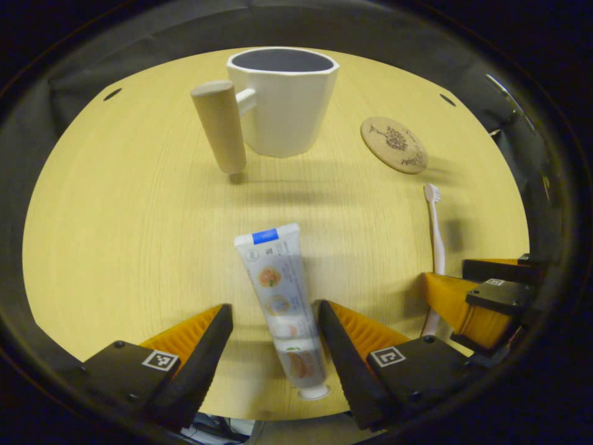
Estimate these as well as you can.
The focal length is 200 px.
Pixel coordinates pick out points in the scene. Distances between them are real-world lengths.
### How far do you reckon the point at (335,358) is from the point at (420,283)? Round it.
12 centimetres

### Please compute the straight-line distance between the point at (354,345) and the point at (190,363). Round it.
8 centimetres

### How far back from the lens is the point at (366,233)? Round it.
17 centimetres

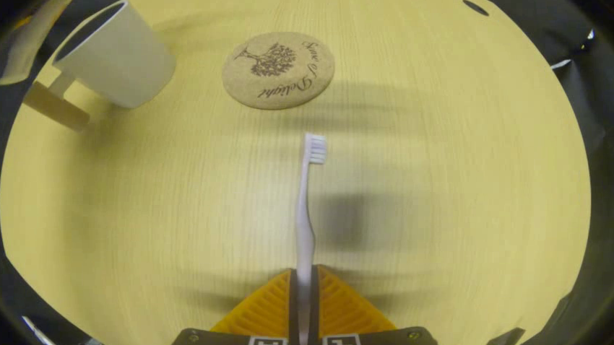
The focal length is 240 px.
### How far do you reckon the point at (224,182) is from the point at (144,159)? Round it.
8 centimetres

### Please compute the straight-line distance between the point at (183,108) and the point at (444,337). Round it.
31 centimetres

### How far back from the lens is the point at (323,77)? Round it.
16 centimetres

